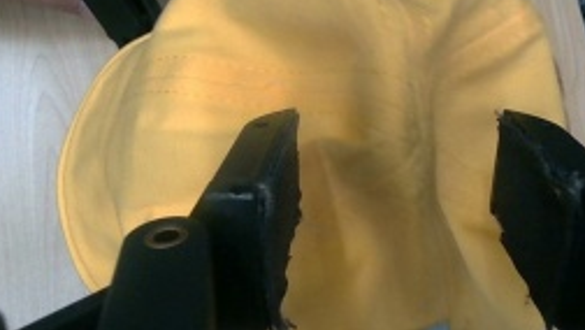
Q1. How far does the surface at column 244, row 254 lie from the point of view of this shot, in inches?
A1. 3.0 inches

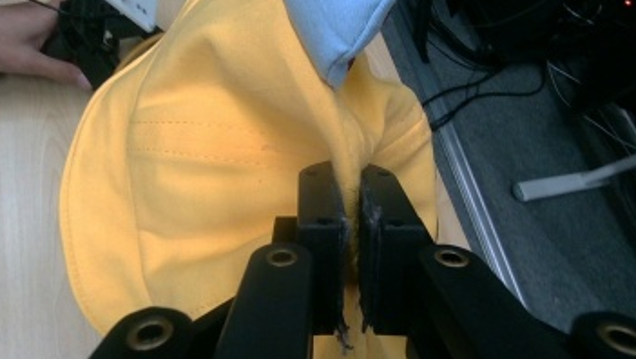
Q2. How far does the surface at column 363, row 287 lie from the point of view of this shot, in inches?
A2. 3.5 inches

